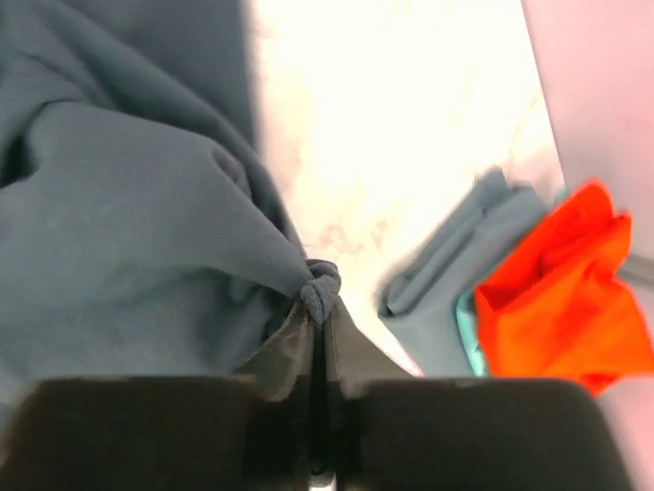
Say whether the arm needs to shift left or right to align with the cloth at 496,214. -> right
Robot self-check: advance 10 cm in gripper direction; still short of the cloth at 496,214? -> yep
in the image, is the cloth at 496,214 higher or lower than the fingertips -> higher
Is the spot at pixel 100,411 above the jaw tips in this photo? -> nope
